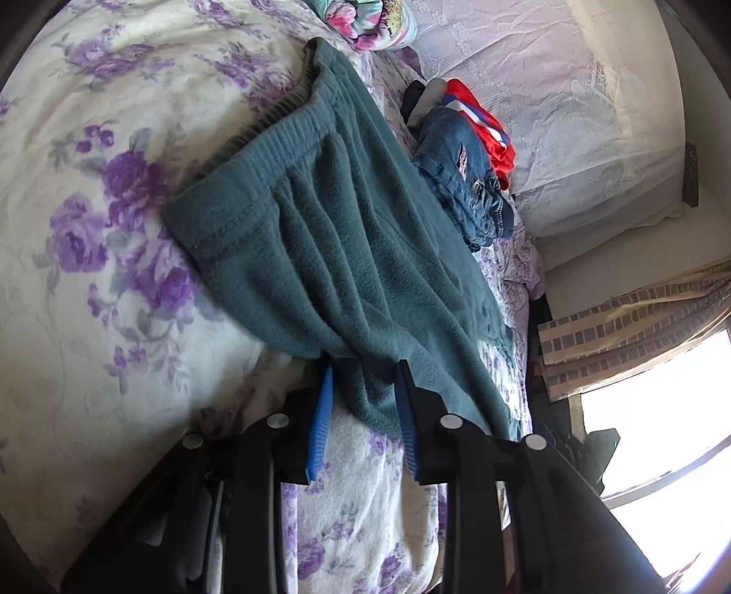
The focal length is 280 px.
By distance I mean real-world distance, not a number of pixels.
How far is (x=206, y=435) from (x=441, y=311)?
0.156m

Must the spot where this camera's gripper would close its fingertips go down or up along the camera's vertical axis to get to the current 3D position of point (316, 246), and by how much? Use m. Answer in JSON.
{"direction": "up", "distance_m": 0.053}

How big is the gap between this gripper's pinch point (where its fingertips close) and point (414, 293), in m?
0.061

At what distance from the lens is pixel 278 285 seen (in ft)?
0.254

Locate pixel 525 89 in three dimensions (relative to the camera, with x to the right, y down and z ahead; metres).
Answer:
(0.463, -0.601, 0.525)

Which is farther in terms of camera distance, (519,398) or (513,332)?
(513,332)

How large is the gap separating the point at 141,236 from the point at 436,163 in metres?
0.343

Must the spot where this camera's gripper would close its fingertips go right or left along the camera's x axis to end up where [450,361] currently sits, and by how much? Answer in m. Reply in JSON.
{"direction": "right", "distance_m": 0.063}

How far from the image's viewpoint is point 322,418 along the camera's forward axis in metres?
0.082

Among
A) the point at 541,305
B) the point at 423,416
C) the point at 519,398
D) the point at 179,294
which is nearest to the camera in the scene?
the point at 179,294

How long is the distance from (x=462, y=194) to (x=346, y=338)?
1.076 ft

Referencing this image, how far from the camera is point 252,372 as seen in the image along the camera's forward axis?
0.249 ft

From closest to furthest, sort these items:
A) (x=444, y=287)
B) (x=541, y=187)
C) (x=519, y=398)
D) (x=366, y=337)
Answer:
1. (x=366, y=337)
2. (x=444, y=287)
3. (x=519, y=398)
4. (x=541, y=187)

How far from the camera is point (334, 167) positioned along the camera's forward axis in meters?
0.110

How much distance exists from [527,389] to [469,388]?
2.959 feet

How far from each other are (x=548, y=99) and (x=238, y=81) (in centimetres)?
88.9

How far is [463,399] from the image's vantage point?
0.193 metres

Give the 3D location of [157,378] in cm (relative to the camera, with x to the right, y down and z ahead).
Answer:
(-4.4, 1.7, 4.7)

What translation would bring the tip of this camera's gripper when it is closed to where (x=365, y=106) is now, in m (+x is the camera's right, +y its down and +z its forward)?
(0.002, -0.186, 0.051)

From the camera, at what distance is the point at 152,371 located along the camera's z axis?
0.047m

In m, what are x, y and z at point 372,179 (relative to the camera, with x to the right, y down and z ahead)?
(0.007, -0.084, 0.184)

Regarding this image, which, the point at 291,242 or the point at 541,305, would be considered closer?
the point at 291,242

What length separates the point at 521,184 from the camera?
0.743 meters

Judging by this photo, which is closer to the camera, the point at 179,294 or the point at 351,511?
the point at 179,294

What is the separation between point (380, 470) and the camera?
0.380 ft

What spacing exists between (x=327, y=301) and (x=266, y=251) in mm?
30

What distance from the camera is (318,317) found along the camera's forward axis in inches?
3.64
